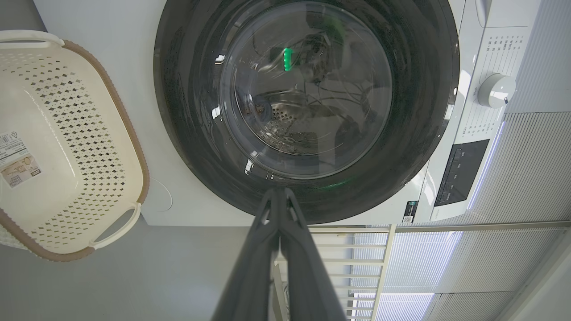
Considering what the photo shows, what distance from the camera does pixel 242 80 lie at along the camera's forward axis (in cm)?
39.2

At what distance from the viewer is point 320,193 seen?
0.422 m

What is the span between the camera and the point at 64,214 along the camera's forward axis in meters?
0.365

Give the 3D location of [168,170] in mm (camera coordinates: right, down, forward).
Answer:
(-253, 33, 471)

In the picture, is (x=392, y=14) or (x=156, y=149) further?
(x=156, y=149)

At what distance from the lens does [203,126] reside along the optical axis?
377 mm

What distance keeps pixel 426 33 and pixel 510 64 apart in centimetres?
16.2

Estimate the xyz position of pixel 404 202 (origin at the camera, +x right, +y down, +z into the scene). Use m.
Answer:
(0.250, 0.097, 0.448)

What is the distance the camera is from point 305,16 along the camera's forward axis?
329mm

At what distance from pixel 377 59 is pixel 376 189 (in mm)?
222

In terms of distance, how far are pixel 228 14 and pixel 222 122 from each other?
0.173m

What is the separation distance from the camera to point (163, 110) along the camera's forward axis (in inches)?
14.22

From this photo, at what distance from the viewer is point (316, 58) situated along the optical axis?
1.217 ft

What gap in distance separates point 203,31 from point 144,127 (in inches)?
9.06

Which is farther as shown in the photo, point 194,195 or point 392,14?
point 194,195

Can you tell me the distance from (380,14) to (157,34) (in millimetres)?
322

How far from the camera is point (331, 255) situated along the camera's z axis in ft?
5.142

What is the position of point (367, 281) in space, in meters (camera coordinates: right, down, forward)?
(0.629, 0.961, 1.634)

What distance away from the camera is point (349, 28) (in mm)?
328

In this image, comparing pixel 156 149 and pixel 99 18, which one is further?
pixel 156 149

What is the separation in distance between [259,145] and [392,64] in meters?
0.273
